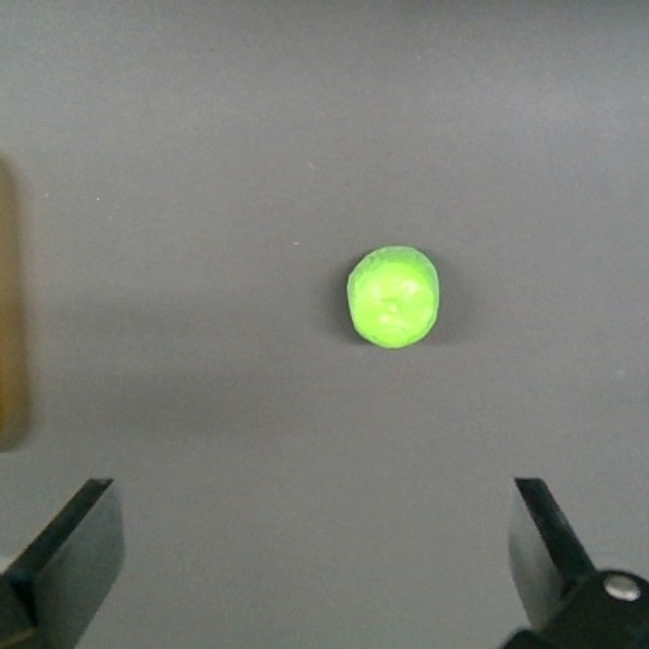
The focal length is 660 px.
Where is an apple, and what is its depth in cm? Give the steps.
Position in the image: (393, 294)
Edges: (393, 246), (393, 349)
Size in pixels = 349 - 246 = 103 px
Actual size ≈ 7.7 cm
Distance from the camera = focal length · actual size / size in pixels = 660 · 7.7 / 103 = 49.3 cm
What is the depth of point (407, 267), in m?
0.475
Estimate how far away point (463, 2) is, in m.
0.503
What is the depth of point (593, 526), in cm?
58.1
